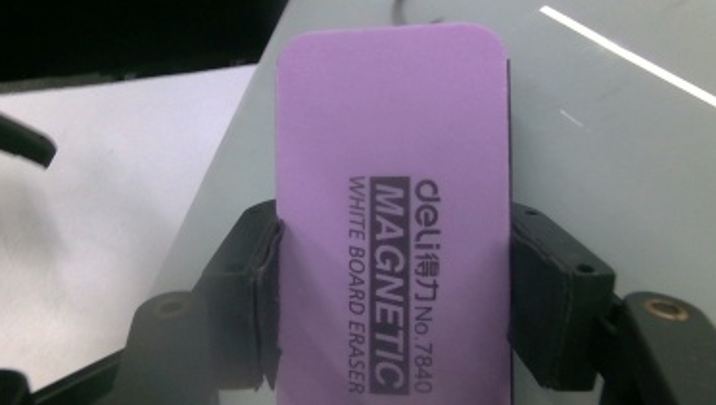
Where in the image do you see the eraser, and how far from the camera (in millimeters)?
[390, 196], 87 millimeters

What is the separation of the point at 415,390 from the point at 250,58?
163.6 cm

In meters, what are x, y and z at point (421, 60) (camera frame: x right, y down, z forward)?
(0.013, -0.029, 0.087)

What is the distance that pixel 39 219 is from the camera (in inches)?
12.02

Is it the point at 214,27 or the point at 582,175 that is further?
the point at 214,27

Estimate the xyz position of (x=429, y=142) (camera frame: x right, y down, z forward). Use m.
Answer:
(0.015, -0.012, 0.086)

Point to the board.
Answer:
[636, 185]

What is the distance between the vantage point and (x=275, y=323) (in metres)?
0.084

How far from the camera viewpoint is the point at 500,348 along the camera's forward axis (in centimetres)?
8.5

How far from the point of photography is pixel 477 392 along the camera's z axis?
0.085m

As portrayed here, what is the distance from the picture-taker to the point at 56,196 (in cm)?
32.2

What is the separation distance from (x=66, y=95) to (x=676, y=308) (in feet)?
1.586

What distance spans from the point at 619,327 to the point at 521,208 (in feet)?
0.115

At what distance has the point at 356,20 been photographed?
139 mm

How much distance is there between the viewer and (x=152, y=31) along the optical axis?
4.164ft

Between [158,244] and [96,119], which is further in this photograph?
[96,119]

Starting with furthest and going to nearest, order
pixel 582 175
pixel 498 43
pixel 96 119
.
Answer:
pixel 96 119, pixel 582 175, pixel 498 43

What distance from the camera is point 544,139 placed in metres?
0.120

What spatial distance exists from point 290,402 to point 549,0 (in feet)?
0.391
